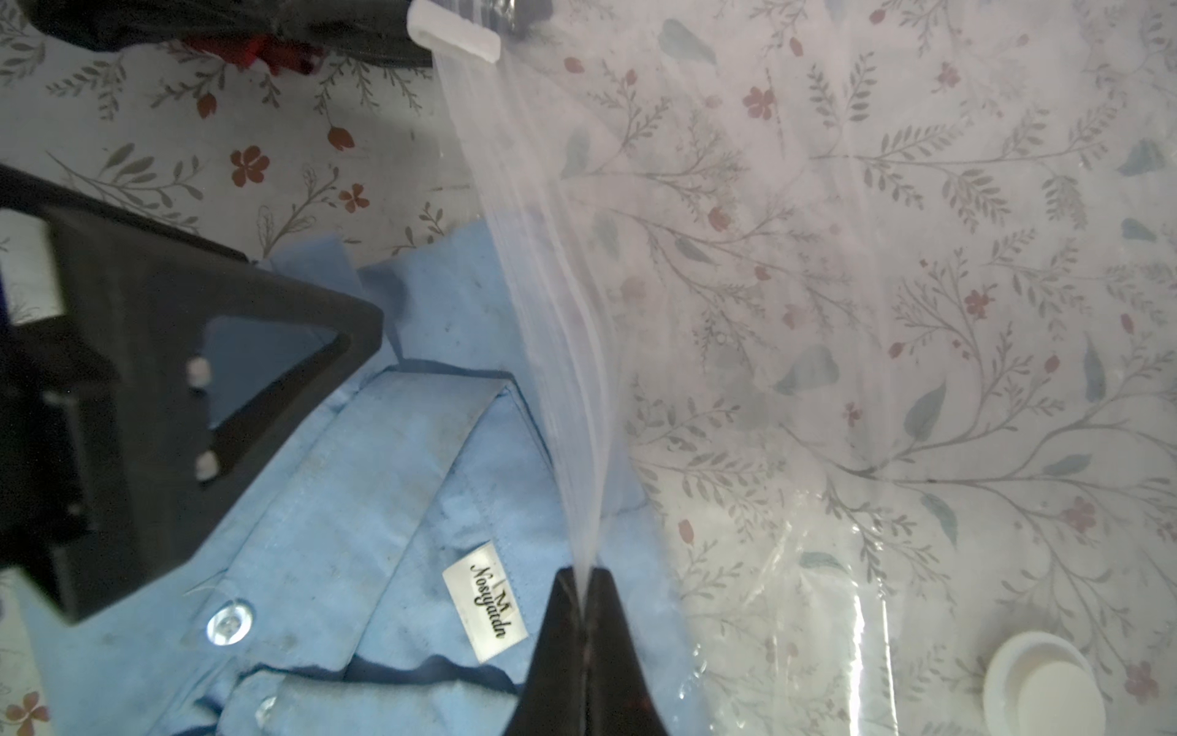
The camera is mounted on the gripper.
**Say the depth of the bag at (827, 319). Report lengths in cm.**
19.9 centimetres

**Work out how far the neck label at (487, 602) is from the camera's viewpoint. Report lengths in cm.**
15.4 centimetres

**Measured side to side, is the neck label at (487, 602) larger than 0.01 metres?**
yes

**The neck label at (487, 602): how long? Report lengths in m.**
0.036 metres

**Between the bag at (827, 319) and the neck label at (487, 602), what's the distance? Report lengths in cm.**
19.0 centimetres

